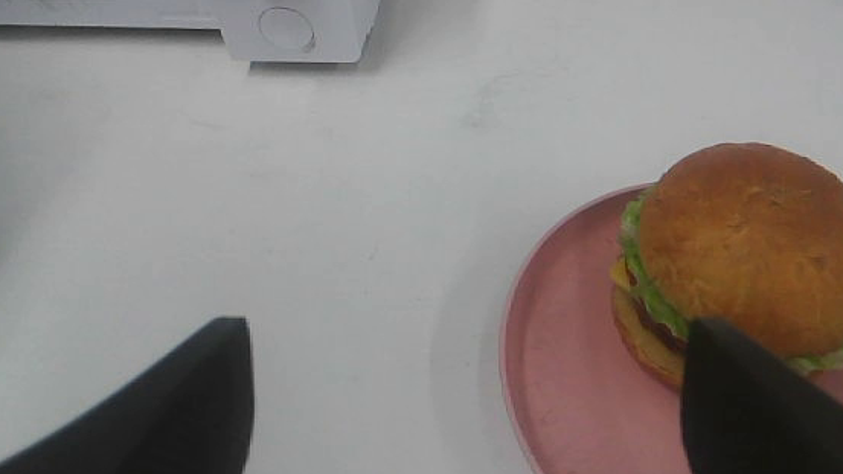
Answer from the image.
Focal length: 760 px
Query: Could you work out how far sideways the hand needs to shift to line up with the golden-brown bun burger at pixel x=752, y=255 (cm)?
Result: 11.7 right
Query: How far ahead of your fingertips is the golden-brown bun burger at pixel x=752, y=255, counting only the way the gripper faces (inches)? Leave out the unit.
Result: 6.7
